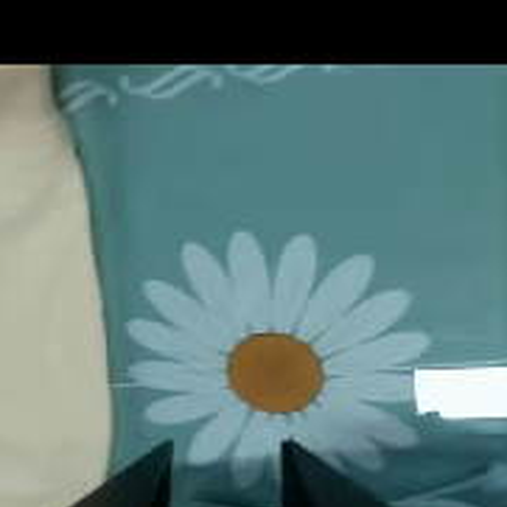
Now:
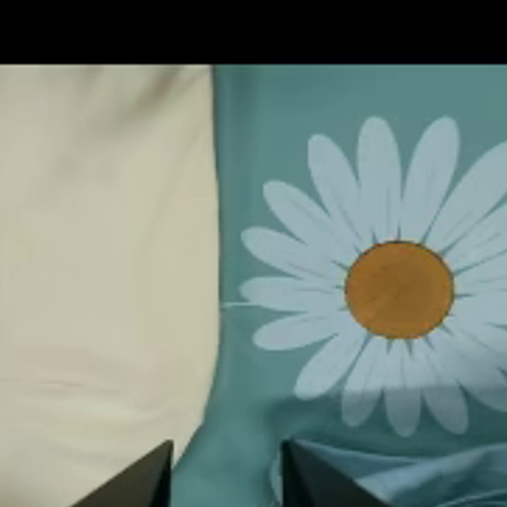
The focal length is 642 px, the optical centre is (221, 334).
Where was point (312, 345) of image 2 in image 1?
[200, 420]
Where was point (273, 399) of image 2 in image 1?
hidden
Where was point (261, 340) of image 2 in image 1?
[153, 415]
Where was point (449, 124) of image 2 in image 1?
[307, 240]
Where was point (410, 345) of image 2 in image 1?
[288, 418]
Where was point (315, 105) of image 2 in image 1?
[186, 216]
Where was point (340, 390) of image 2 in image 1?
[229, 457]
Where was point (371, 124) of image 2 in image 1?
[239, 237]
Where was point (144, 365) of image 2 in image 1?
[41, 440]
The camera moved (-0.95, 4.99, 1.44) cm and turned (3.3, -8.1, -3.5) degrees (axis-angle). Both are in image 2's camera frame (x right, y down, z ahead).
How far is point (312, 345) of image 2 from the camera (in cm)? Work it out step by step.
Same point in image 1: (200, 420)
Lens distortion: small
Without the rotation = (200, 420) rotated by (-3.3, 8.1, 3.5) degrees = (285, 460)
Shift in y = 460 − 345 = 115 px
Pixels from centre = 460 − 334 = 126 px
Depth = (focal length × move down − pixels from centre × move ahead) / shift = (642 × 4.99 − 126 × 1.44) / 115 = (3203.58 − 181.44) / 115 = 3022.14 / 115 = 26.3 cm
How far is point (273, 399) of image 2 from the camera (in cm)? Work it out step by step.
Same point in image 1: hidden, so can't triangulate
Estimated depth ≈ 28.2 cm
